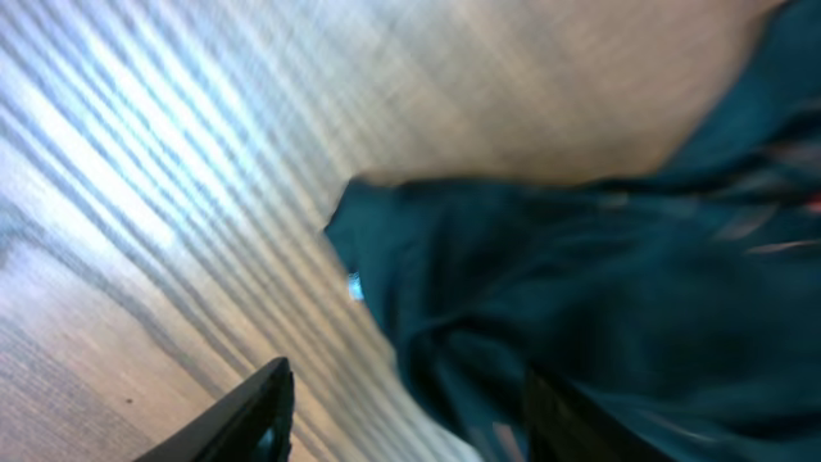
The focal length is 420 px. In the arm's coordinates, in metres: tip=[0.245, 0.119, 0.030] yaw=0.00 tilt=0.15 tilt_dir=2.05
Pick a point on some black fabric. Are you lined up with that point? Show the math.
Black fabric: at (634, 284)
Going straight down, the gripper lands at: (417, 297)
Gap right in the picture ≈ 0.068 m
Gap up in the picture ≈ 0.006 m
Picture right, in the arm's axes = (cos(yaw), sin(yaw)) = (cos(0.00), sin(0.00)) = (1.000, 0.000)
Picture up, in the arm's axes = (-sin(yaw), cos(yaw)) = (0.000, 1.000)
Move = gap right × picture right + gap up × picture up = 0.068 × (1.000, 0.000) + 0.006 × (0.000, 1.000) = (0.068, 0.006) m
Goal = tip + move = (0.245, 0.119) + (0.068, 0.006) = (0.313, 0.125) m
Length of the move = √(0.068² + 0.006²) = 0.068 m
Lined up (within 0.02 m)? 0.068 ≥ 0.02, so no
